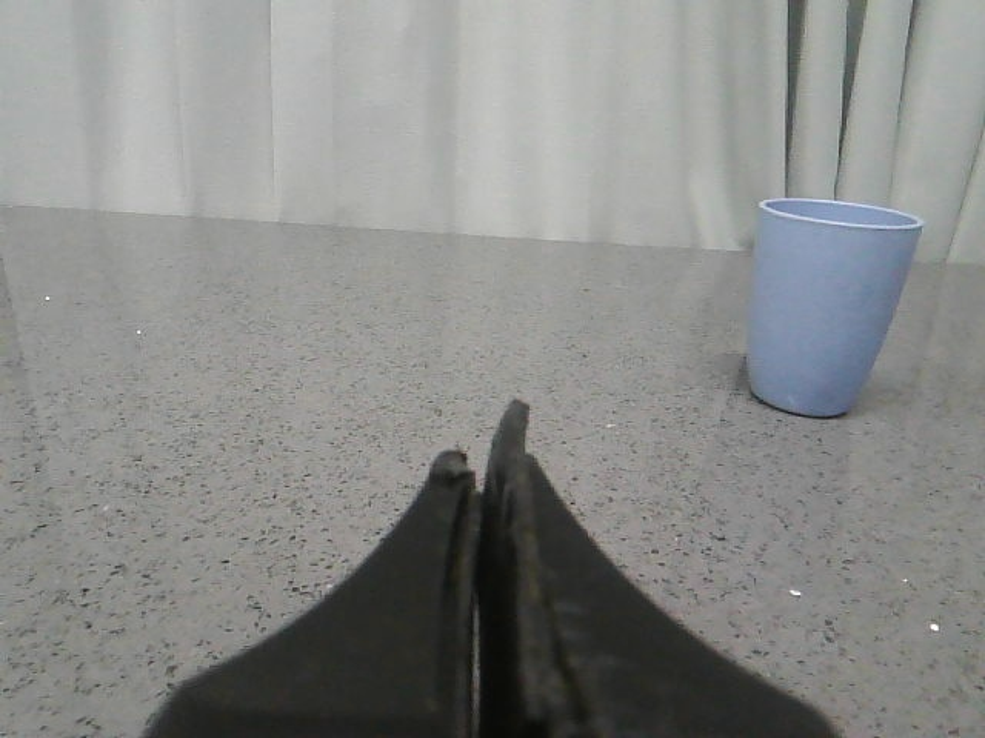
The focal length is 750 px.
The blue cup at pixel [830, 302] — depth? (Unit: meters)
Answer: approx. 0.373 meters
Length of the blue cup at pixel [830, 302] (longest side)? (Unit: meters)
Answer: approx. 0.122 meters
